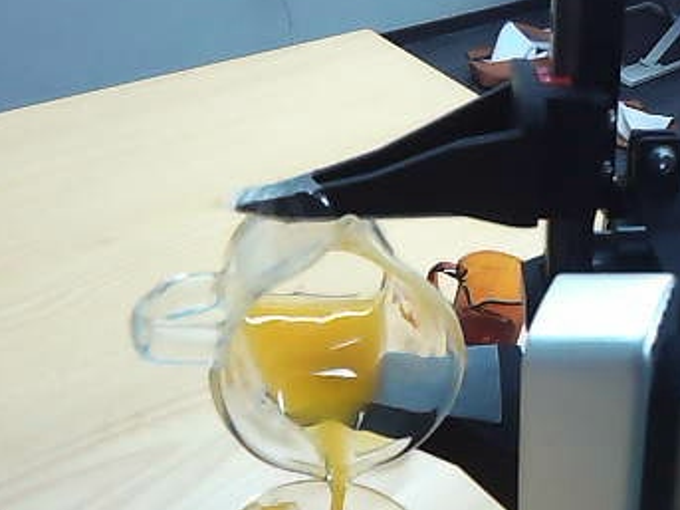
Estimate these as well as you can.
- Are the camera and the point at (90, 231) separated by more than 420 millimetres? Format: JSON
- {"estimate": true}
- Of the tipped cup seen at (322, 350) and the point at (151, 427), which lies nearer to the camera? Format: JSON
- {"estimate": "tipped cup seen at (322, 350)"}
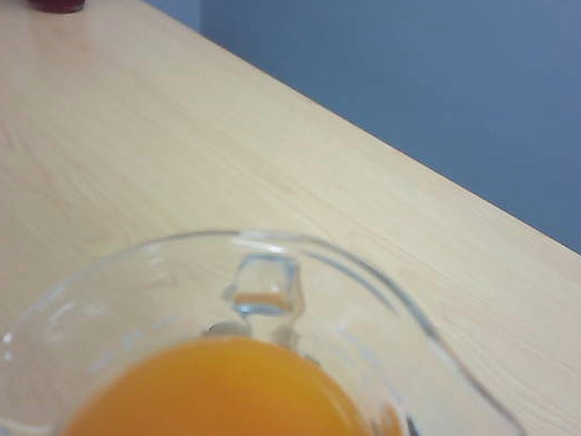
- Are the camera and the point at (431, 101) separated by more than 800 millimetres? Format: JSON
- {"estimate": true}
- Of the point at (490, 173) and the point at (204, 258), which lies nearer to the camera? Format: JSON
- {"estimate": "point at (204, 258)"}
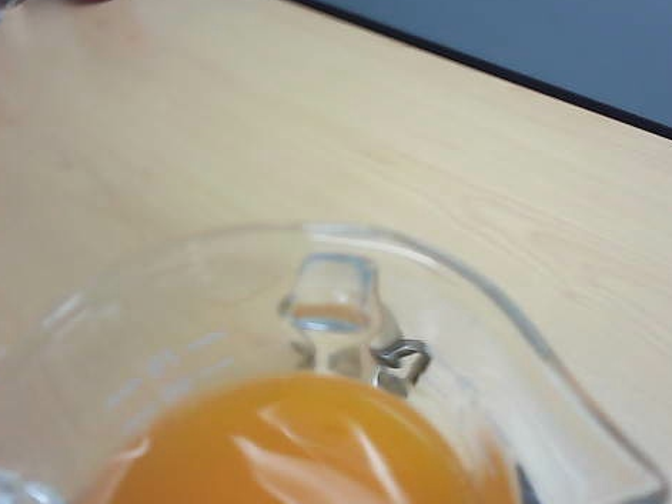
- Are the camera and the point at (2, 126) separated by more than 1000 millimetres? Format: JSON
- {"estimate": false}
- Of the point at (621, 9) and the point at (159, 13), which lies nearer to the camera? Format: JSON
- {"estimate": "point at (159, 13)"}
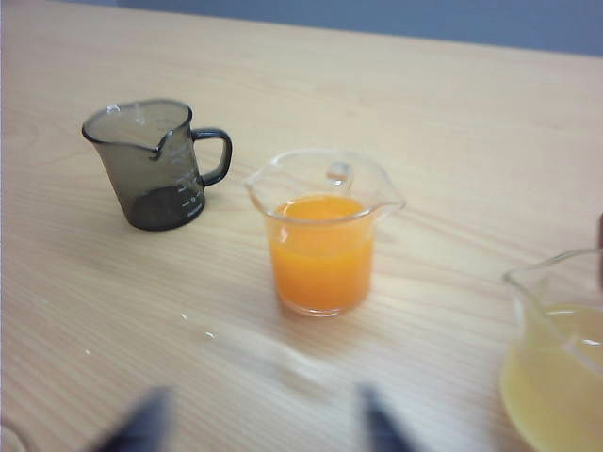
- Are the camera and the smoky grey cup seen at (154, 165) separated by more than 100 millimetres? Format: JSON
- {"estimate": true}
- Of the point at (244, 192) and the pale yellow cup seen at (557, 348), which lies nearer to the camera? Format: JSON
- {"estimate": "pale yellow cup seen at (557, 348)"}
